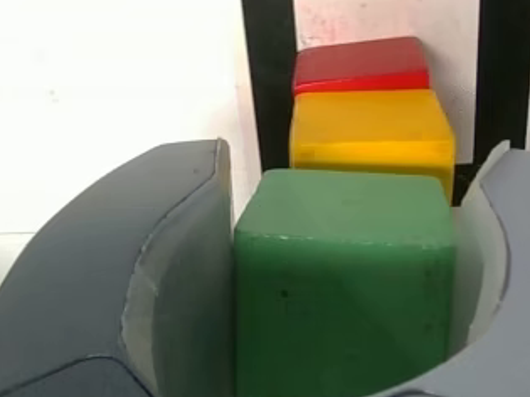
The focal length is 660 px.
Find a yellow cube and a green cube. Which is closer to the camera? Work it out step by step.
Yellow cube: pixel (381, 132), depth ≈ 16.9 cm
Green cube: pixel (347, 323), depth ≈ 12.0 cm
Compare the depths: 12.0 < 16.9
Closer: green cube
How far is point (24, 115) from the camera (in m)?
0.26
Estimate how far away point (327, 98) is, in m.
0.19
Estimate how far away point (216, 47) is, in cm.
23.8
